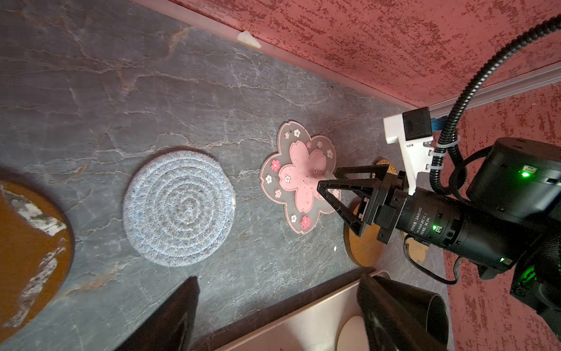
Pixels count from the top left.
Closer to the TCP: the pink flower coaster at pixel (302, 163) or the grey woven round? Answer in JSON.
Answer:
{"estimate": "grey woven round"}
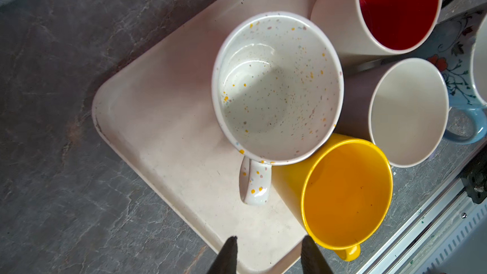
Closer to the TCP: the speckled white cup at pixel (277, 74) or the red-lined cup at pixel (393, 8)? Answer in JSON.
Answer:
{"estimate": "speckled white cup"}
